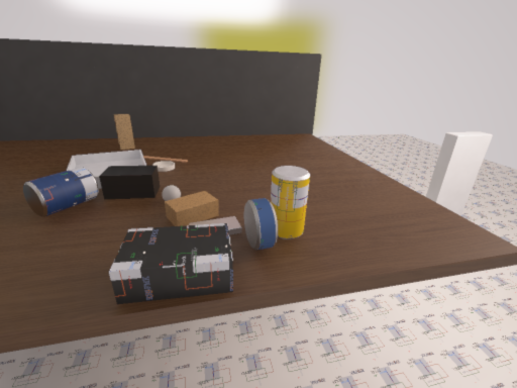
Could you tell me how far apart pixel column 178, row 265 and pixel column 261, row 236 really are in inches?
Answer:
5.3 inches
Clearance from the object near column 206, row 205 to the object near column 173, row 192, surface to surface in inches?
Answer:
1.6 inches
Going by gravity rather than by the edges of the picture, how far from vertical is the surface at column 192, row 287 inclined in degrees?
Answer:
0°
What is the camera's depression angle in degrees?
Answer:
25°
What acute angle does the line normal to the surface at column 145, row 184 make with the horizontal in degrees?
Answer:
0°
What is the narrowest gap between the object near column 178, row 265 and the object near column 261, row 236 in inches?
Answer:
1.5 inches
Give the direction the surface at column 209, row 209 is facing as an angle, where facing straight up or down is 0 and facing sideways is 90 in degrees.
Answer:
90°
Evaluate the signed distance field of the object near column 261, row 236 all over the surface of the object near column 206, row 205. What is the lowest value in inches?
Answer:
3.4 inches
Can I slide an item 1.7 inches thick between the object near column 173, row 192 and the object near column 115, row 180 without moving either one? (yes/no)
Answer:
no
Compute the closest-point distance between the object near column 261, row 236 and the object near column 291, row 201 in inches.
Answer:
0.5 inches
